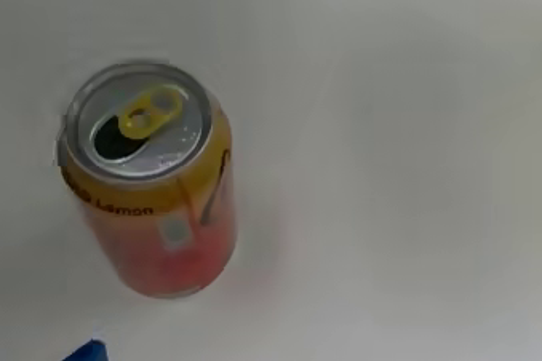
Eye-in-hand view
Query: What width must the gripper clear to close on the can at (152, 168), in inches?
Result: 2.4 inches.
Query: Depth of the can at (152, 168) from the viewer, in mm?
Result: 226 millimetres.
